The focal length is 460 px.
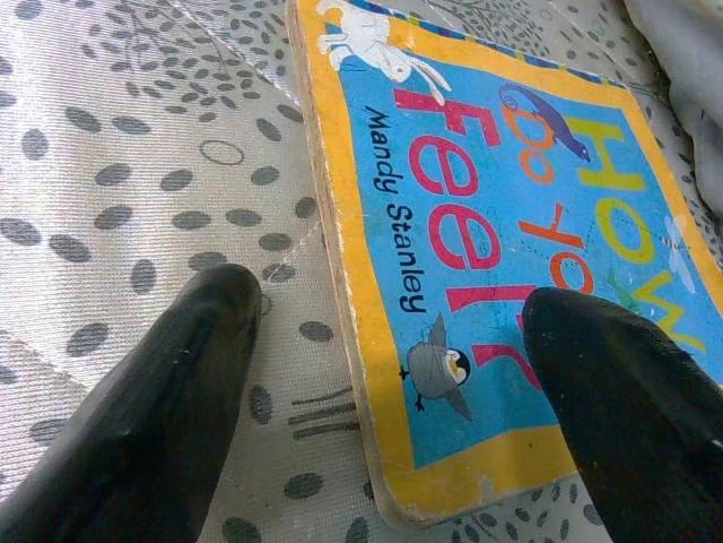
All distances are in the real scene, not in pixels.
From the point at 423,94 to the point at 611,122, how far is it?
0.318 ft

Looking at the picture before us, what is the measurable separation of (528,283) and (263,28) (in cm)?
11.3

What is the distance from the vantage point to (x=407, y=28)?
0.511ft

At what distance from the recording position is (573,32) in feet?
0.766

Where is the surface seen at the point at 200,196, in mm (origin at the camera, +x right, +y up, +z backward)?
(-40, 18, -114)

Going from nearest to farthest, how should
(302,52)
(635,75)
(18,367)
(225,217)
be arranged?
(18,367), (225,217), (302,52), (635,75)

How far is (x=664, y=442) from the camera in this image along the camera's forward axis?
0.060 m

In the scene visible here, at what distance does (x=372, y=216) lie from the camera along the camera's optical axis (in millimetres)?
118

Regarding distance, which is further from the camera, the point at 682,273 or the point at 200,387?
the point at 682,273

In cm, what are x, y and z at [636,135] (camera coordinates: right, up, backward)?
(11.7, 5.7, -19.4)

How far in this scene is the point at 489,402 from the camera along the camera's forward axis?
0.108 metres

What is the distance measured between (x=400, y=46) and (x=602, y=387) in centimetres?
12.3

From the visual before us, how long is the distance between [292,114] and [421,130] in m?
0.039

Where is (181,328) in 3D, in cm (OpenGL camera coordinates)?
(-2.9, -1.0, -7.2)

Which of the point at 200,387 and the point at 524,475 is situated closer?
the point at 200,387

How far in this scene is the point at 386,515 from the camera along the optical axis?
9.3 cm

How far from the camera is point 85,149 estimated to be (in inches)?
4.30

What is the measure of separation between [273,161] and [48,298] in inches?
2.44

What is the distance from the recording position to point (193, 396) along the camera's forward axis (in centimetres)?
6.7

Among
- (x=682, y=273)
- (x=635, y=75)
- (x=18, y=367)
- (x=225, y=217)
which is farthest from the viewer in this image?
(x=635, y=75)

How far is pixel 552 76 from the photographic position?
0.612 feet

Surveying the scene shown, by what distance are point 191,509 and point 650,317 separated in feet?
0.473

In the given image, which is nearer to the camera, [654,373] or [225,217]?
[654,373]
